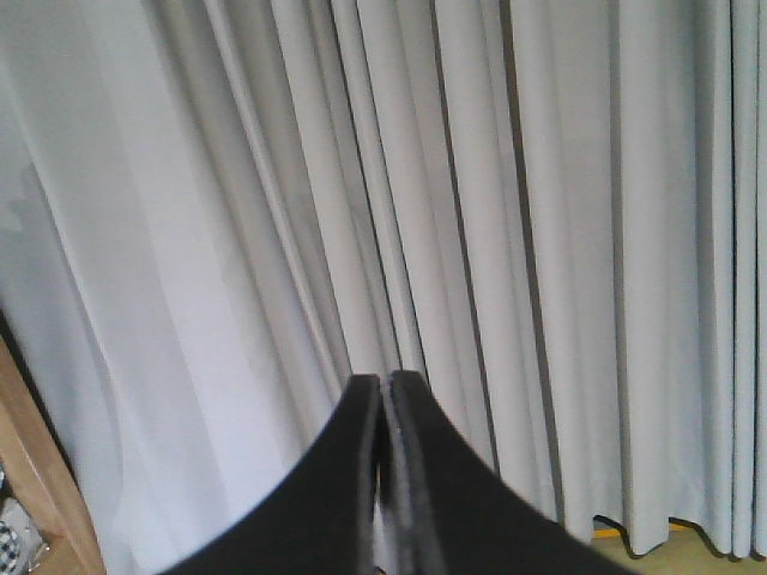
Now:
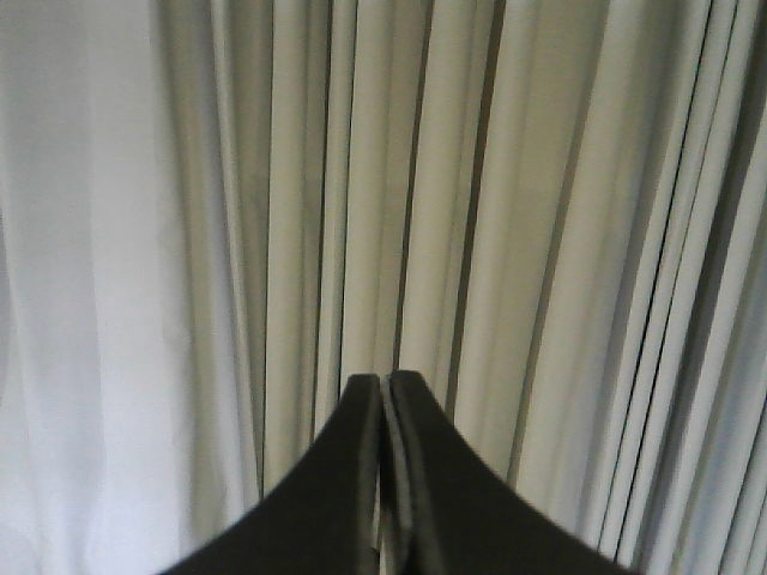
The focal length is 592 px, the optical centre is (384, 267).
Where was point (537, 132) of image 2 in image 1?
[571, 78]
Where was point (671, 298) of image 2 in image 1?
[755, 217]
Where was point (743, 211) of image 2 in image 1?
out of view
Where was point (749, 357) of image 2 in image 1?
out of view
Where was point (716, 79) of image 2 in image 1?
out of view
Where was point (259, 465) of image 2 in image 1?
hidden
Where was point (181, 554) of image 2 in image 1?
hidden
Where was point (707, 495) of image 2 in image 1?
out of view
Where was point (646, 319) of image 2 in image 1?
[732, 244]
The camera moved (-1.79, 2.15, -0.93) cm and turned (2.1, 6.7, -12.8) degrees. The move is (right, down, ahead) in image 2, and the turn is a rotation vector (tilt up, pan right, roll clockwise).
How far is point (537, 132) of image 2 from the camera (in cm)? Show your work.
In image 1: (571, 78)
Lens distortion: small
With the camera's turn undone = (571, 78) rotated by (-2.1, -6.7, 12.8) degrees = (529, 144)
Shift in y = 144 - 132 = 12 px
Pixels from centre = 144 - 267 = -123 px
Depth = (focal length * move down - pixels from centre * move ahead) / shift = (592 * 2.15 - (-123) * (-0.93)) / 12 = (1272.8 - 114.39) / 12 = 1158.41 / 12 = 96.5 cm
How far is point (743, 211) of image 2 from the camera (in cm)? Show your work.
In image 1: out of view, so can't triangulate
Depth: about 94.9 cm
